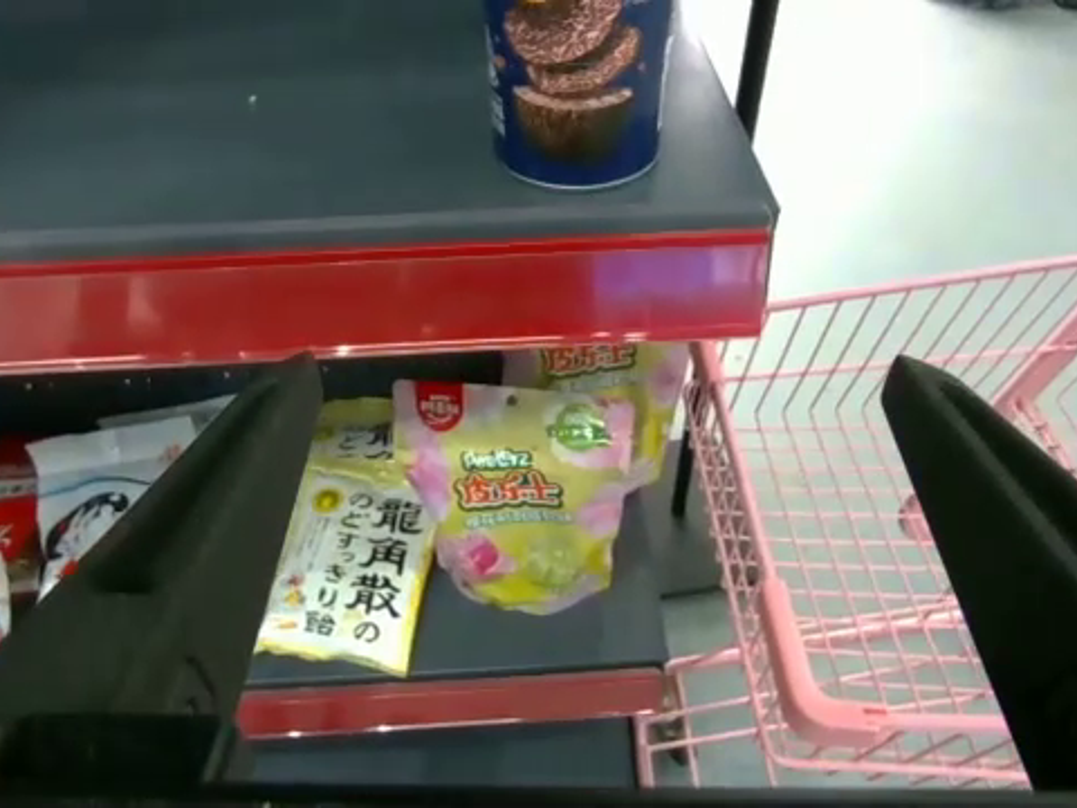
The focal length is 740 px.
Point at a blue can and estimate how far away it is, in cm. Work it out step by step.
Location: (580, 81)
Opposite edges: (494, 94), (660, 94)
Apparent size = 660 - 494 = 166 px
Physical size ≈ 5.7 cm
Depth = focal length · physical size / apparent size = 740 · 5.7 / 166 = 25.4 cm
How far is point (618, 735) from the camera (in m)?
0.91
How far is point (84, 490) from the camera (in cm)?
63.1
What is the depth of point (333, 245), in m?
0.26
